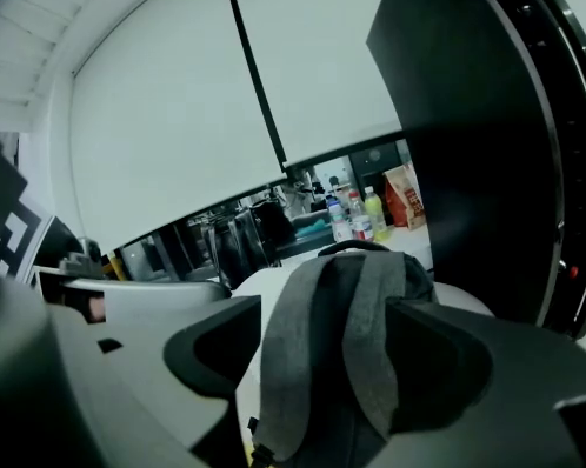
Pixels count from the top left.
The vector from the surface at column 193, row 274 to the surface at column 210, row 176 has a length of 24.5 in.
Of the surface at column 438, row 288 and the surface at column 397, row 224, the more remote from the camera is the surface at column 397, row 224.
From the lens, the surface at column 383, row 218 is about 24.6 in away.
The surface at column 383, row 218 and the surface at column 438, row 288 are 14.2 in apart.
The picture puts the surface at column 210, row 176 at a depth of 28.6 in.
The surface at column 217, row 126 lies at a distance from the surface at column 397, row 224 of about 34.9 in.
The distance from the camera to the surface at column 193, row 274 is 40.5 in.
